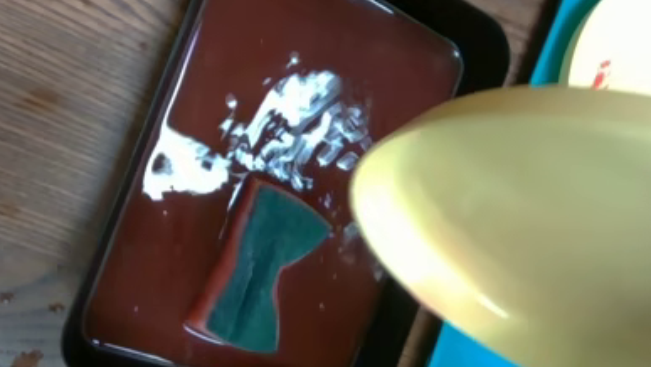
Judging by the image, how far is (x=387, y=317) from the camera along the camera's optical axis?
35.4 centimetres

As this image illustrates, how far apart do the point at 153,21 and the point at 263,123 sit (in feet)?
0.268

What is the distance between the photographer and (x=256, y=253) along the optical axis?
0.325m

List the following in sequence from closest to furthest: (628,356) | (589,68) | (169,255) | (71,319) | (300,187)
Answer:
1. (628,356)
2. (71,319)
3. (169,255)
4. (300,187)
5. (589,68)

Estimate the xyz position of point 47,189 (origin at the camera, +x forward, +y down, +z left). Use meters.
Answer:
(0.288, 0.003, 0.148)

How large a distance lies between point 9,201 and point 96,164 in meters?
0.048

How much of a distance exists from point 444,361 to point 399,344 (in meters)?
0.061

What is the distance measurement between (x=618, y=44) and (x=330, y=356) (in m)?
0.313

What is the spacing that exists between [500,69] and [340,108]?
10.3 cm

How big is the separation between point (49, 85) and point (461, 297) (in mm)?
233

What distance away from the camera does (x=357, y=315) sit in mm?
355

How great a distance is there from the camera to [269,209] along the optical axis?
0.327 metres

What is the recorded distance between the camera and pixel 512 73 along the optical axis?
0.392 meters

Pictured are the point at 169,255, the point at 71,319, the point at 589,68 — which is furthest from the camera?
the point at 589,68

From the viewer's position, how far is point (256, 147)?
32.6 centimetres

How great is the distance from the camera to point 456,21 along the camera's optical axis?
34.8 cm

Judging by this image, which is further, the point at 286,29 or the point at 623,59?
the point at 623,59

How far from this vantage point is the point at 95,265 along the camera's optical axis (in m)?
0.293

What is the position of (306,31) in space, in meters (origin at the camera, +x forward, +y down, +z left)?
(0.332, -0.090, 0.011)

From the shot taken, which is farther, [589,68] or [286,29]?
[589,68]

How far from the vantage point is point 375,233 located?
21.6 centimetres

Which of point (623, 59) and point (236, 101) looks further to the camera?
point (623, 59)

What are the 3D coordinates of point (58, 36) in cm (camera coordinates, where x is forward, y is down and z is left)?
(28.7, -7.7, 14.0)
